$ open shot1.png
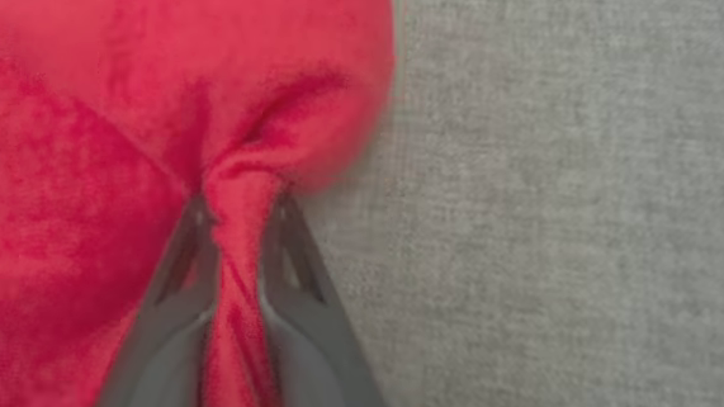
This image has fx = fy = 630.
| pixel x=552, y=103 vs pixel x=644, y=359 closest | pixel x=644, y=359 |
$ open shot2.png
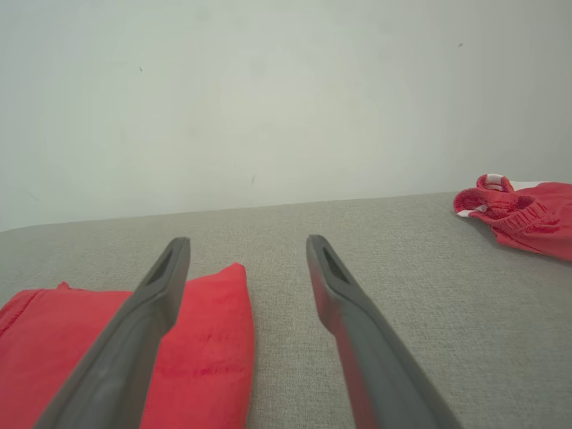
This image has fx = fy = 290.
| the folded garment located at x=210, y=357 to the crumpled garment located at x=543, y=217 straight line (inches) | 12.6 |
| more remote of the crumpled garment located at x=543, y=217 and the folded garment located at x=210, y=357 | crumpled garment |
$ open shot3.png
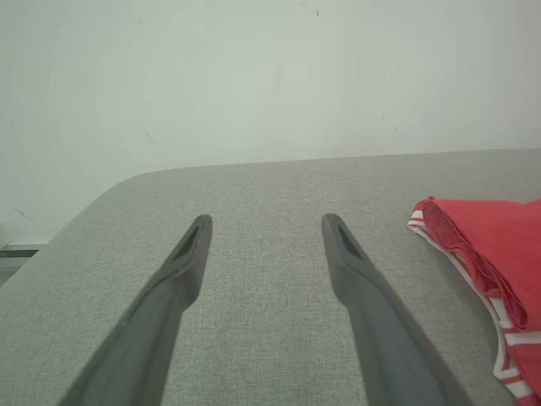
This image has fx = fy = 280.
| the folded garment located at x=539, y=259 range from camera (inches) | 8.0 |
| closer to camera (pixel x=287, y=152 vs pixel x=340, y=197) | pixel x=340, y=197 |
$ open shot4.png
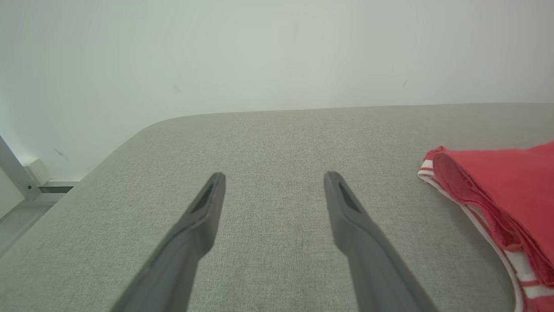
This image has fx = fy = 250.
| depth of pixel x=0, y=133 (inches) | 29.5 |
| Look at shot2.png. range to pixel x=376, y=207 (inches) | 17.1 |
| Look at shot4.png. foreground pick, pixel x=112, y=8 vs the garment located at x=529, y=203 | garment located at x=529, y=203 |
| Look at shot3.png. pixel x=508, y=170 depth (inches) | 16.1 |
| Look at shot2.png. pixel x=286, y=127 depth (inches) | 23.7 |
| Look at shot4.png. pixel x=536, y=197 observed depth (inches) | 7.7 |
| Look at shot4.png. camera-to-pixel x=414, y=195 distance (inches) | 9.8 |
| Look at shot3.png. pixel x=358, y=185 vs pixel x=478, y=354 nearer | pixel x=478, y=354 |
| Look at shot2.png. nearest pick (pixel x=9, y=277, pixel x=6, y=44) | pixel x=9, y=277 |
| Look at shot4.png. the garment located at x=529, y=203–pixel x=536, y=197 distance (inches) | 0.4 |
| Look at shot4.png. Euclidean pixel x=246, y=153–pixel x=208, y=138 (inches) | 3.8 |
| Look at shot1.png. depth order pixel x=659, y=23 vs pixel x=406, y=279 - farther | pixel x=659, y=23 |
